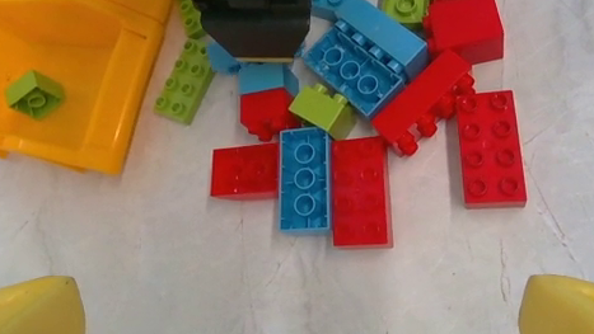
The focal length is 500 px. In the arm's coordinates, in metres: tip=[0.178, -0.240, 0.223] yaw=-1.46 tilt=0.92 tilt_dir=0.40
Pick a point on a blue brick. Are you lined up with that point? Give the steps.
Blue brick: at (305, 192)
Spot straight below the gripper: (434, 321)
Offset right in the picture: about -0.065 m
Offset up in the picture: about 0.073 m
Picture right, in the arm's axes = (cos(yaw), sin(yaw)) = (cos(-1.46), sin(-1.46)) = (0.111, -0.994)
Picture up, in the arm's axes = (-sin(yaw), cos(yaw)) = (0.994, 0.111)
Move = offset right * picture right + offset up * picture up = -0.065 * (0.111, -0.994) + 0.073 * (0.994, 0.111) = (0.065, 0.073) m
Goal = tip + move = (0.178, -0.240) + (0.065, 0.073) = (0.243, -0.167) m
Length of the move = sqrt(0.065^2 + 0.073^2) = 0.098 m
Lined up (within 0.02 m)? 0.098 >= 0.02, so no
